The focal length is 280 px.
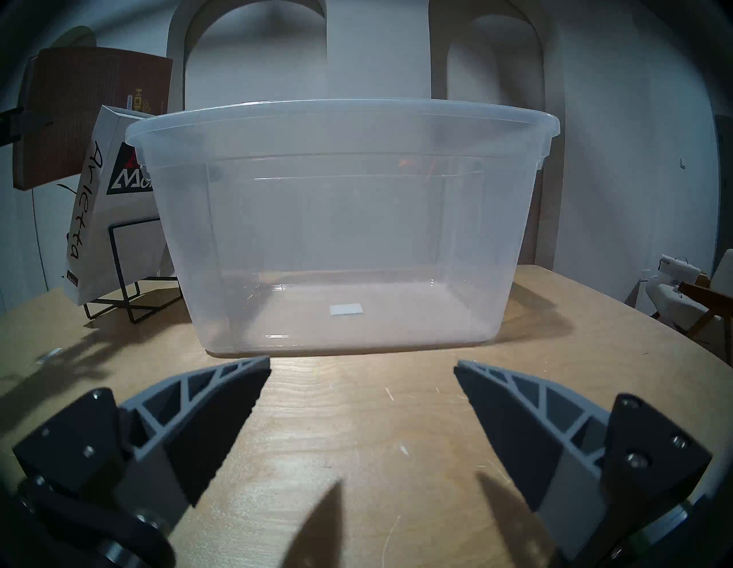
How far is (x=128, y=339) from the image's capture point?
0.317m

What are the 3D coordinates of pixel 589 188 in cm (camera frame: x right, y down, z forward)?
(134.0, -55.7, 144.7)

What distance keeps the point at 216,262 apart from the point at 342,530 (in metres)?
0.224

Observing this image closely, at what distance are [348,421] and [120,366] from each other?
10.15 inches

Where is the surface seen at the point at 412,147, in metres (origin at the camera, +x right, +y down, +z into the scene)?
(0.039, -0.106, 0.213)

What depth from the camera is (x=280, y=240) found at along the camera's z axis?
0.784ft

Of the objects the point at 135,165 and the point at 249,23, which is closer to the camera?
the point at 135,165

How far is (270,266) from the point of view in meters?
0.248

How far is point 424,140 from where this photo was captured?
0.210 m

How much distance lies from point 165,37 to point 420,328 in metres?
1.796

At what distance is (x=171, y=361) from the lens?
27.6cm

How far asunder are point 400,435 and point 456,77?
5.983 feet

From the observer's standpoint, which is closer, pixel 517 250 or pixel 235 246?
pixel 235 246

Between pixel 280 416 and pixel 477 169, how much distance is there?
254 mm

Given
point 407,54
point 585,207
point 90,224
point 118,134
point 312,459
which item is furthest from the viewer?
point 585,207

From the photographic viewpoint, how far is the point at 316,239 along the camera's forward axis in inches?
9.48

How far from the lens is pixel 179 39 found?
45.01 inches

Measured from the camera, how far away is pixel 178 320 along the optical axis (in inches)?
14.69

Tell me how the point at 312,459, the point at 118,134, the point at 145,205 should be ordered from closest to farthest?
the point at 312,459 < the point at 118,134 < the point at 145,205

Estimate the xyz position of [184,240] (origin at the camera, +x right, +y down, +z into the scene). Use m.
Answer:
(-0.159, -0.038, 0.236)

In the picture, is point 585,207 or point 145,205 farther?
point 585,207

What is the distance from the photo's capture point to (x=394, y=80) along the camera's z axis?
1229 mm

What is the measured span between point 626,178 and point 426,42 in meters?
1.482
